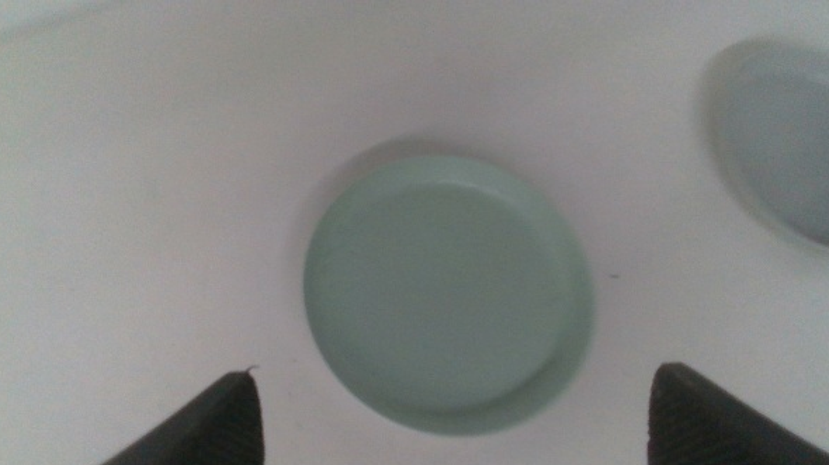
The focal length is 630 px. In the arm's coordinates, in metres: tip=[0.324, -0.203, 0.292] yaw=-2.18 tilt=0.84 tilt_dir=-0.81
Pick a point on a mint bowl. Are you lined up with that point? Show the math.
Mint bowl: at (448, 292)
Going straight down, the gripper lands: below the picture
Gap right in the picture ≈ 0.058 m
Gap up in the picture ≈ 0.126 m
Picture right, in the arm's axes = (cos(yaw), sin(yaw)) = (cos(-2.18), sin(-2.18)) = (-0.572, -0.820)
Picture up, in the arm's axes = (-sin(yaw), cos(yaw)) = (0.820, -0.572)
Move = gap right × picture right + gap up × picture up = 0.058 × (-0.572, -0.820) + 0.126 × (0.820, -0.572) = (0.070, -0.120) m
Target = tip + move = (0.324, -0.203) + (0.070, -0.120) = (0.394, -0.323) m
Distance to move = √(0.070² + (-0.120)²) = 0.139 m
Lined up (within 0.02 m)? 0.139 ≥ 0.02, so no
